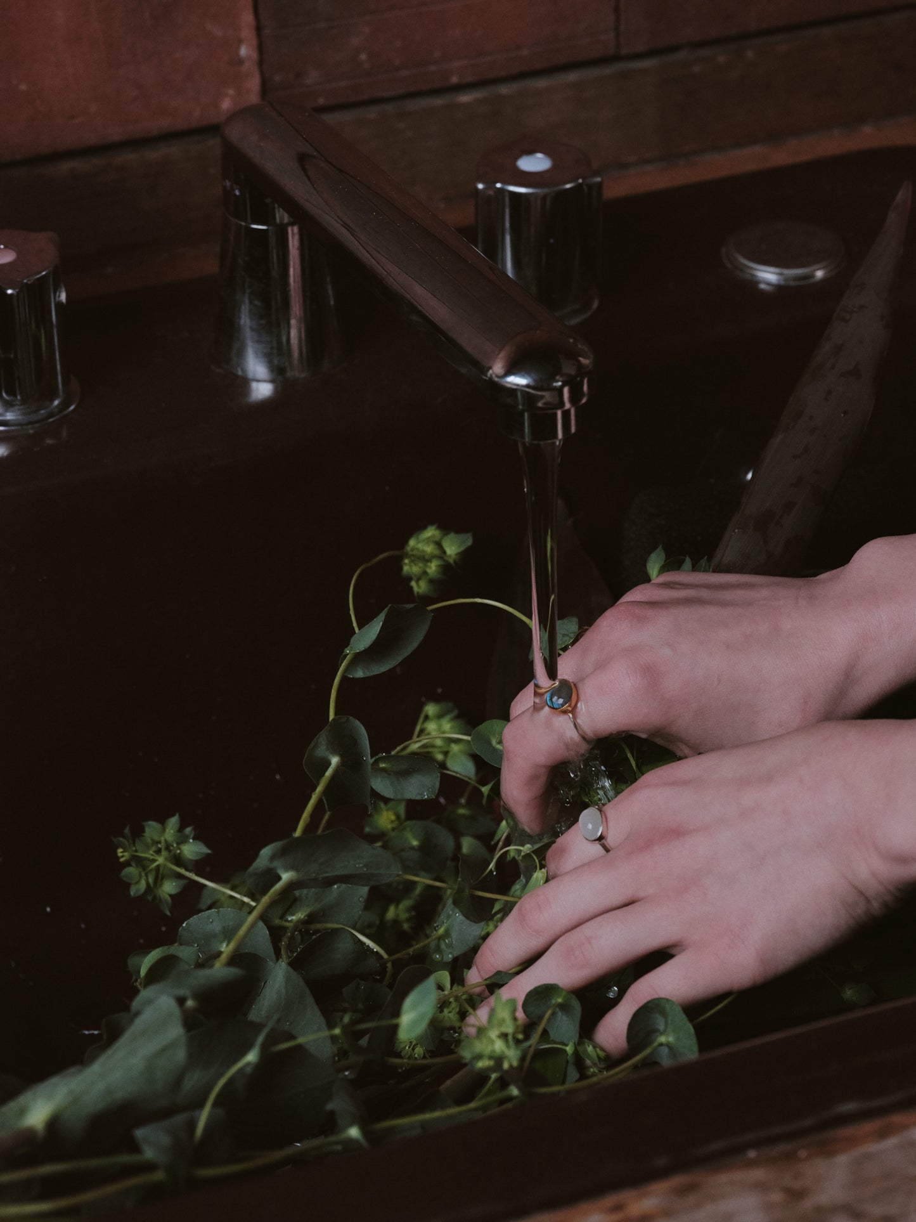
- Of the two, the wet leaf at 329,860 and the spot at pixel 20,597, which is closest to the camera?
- The wet leaf at 329,860 is closer.
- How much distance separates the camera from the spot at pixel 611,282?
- It's about 39.0 inches away.
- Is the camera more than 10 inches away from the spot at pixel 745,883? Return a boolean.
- true
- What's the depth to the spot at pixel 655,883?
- 26.6 inches from the camera.
